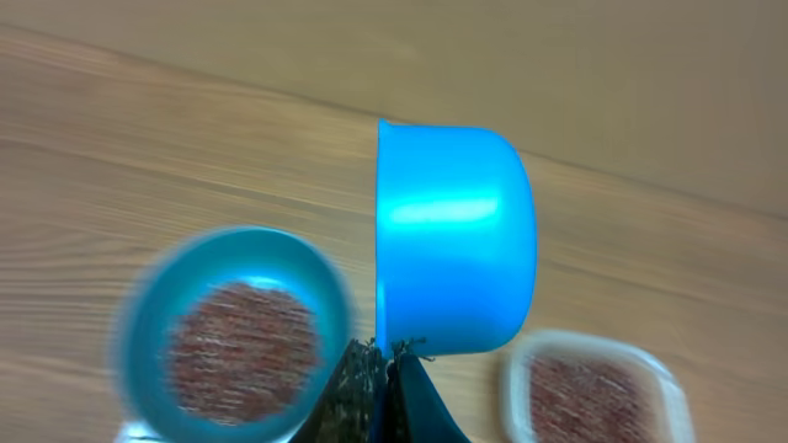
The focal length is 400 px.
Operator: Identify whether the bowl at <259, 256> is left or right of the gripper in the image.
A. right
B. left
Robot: B
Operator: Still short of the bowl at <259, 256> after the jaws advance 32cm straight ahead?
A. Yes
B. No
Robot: B
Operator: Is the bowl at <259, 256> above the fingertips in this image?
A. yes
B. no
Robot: A
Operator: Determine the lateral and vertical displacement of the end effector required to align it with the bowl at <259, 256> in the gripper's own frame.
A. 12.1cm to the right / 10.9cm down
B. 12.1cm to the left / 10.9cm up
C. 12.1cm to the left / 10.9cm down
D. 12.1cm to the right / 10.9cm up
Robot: C
